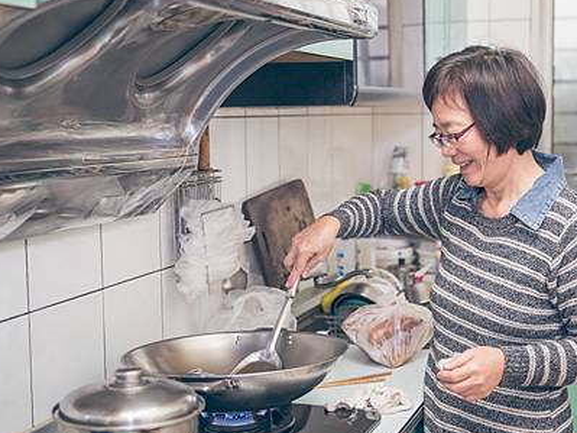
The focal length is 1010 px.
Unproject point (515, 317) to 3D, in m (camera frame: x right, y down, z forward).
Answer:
(0.40, 0.18, 1.77)

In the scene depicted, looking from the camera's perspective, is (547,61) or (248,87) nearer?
(248,87)

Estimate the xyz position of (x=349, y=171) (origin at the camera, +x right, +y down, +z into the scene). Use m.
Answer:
(0.20, -0.15, 3.38)

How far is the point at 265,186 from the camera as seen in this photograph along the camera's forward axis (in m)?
2.64

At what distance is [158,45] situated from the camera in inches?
59.0

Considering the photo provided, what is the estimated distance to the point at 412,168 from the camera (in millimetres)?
3691

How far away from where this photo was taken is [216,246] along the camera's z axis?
219cm

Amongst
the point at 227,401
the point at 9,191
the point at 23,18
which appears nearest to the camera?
the point at 23,18

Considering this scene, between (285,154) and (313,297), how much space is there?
0.41 m

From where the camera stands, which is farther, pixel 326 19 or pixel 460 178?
pixel 460 178

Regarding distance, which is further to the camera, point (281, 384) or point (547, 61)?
point (547, 61)

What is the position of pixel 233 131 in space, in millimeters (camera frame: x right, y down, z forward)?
(-133, -207, 2451)

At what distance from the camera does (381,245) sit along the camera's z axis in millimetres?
3218

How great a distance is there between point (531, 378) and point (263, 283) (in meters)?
0.98

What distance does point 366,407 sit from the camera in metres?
1.96

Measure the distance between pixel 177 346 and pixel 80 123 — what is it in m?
0.56

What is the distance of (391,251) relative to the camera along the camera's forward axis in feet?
10.5

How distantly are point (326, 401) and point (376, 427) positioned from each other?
0.64 feet

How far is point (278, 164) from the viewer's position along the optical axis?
107 inches

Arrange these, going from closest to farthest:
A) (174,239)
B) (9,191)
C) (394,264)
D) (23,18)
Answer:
(23,18)
(9,191)
(174,239)
(394,264)

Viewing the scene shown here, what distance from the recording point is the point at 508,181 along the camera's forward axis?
5.95 ft

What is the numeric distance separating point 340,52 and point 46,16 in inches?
37.6

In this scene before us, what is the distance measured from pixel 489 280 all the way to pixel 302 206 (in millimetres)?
1044
